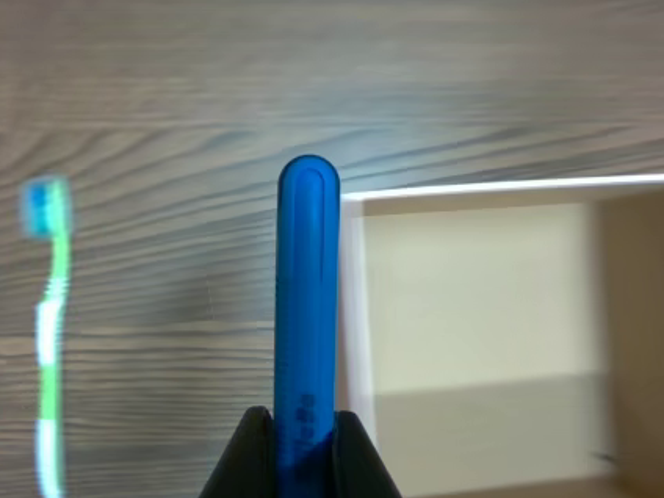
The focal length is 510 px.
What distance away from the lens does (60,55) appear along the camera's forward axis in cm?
30.3

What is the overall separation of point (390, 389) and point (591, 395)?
136 millimetres

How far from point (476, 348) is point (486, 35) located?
0.678 feet

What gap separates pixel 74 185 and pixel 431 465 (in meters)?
0.28

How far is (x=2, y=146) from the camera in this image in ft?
0.97

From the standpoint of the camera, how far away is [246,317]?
1.027 feet

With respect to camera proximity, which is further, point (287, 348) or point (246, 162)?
point (246, 162)

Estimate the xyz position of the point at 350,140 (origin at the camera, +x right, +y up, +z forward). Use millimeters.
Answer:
(11, 69, 326)

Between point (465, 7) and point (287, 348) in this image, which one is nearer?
point (287, 348)

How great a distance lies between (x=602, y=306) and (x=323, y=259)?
0.32 metres

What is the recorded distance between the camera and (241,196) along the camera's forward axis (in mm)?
315

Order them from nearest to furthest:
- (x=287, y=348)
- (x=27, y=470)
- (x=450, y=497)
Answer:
(x=287, y=348) → (x=27, y=470) → (x=450, y=497)

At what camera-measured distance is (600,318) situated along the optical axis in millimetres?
343

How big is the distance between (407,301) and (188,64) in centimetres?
20.3

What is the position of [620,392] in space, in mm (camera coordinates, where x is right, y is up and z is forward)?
(183, -91, 328)

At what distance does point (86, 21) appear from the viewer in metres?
0.31

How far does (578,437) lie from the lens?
0.34m

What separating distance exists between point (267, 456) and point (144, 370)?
0.25 meters

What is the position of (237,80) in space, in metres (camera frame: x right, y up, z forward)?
(-0.060, 0.106, 0.318)

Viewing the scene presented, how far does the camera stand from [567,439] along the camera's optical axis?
339 mm

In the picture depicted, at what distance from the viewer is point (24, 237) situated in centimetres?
29.5

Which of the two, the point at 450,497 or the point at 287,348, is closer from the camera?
the point at 287,348

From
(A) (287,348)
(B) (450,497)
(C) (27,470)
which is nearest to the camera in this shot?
(A) (287,348)
